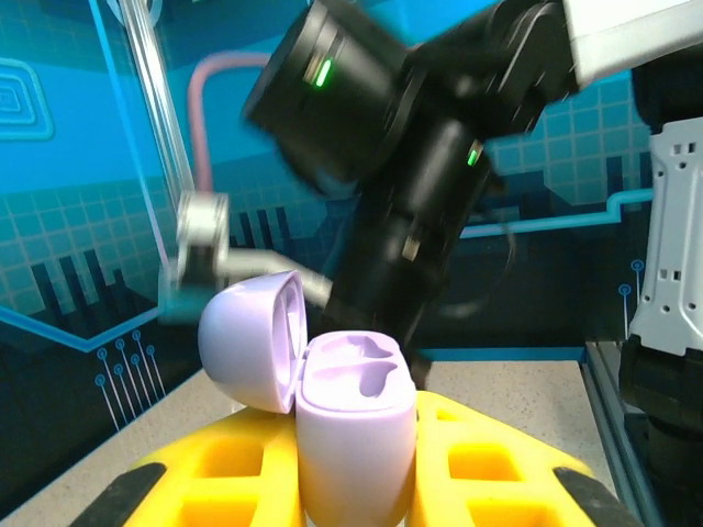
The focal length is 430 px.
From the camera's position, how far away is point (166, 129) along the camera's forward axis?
33.36 inches

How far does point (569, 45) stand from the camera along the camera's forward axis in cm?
21.2

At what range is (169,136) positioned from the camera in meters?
0.851

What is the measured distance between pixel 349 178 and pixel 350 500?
0.501 ft

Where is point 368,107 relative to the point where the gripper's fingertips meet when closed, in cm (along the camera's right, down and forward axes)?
(0.6, -10.0, 8.7)

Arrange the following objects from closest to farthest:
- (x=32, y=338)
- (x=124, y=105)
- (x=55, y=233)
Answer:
(x=32, y=338), (x=55, y=233), (x=124, y=105)

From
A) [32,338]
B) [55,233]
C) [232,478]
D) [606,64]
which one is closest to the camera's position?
[232,478]

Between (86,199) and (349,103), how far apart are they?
0.693 meters

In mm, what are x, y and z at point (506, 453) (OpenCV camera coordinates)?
(25, 30, 67)

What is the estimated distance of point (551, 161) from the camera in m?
0.659

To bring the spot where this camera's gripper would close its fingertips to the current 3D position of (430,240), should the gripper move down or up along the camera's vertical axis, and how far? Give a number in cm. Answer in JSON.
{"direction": "up", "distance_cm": 4.5}

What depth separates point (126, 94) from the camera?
0.797 m

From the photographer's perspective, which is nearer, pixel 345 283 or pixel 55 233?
pixel 345 283

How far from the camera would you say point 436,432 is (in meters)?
0.074

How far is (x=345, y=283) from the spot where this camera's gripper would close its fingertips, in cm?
11.1

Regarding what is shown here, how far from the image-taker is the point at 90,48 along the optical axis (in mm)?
736

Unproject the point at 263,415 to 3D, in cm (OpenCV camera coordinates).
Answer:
(-1.6, 2.8, 7.7)

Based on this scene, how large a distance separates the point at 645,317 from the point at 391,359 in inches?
15.49

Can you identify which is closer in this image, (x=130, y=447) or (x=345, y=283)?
(x=345, y=283)

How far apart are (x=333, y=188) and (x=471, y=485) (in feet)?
0.526

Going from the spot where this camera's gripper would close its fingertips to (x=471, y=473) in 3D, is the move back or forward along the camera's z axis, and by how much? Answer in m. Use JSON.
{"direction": "back", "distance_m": 0.026}

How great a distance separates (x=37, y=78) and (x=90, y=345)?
1.395 ft

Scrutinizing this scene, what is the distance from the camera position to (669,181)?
1.146 feet

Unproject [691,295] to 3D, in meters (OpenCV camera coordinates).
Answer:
(0.275, 0.027, 0.341)

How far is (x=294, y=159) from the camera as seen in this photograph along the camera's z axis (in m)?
0.194

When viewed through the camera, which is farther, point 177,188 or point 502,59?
point 177,188
